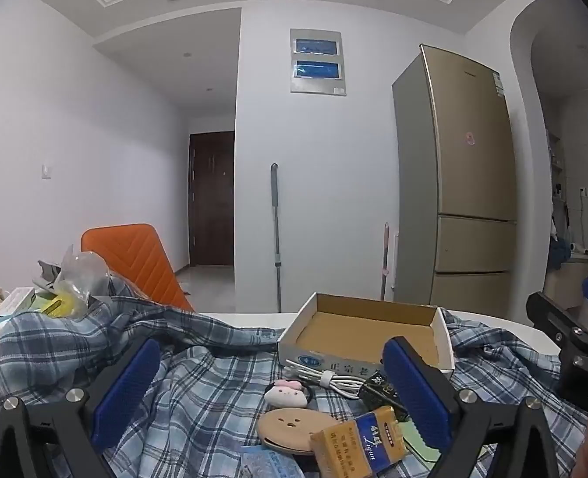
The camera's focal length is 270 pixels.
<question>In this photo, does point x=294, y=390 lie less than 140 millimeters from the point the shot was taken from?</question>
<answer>no</answer>
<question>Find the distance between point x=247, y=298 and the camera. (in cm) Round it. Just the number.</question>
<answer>154</answer>
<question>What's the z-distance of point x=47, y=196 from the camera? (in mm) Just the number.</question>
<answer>1220</answer>
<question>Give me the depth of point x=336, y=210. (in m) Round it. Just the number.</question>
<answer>1.52</answer>
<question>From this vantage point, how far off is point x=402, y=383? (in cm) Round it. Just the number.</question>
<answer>9</answer>
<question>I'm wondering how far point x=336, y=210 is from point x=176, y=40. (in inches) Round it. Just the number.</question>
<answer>82</answer>
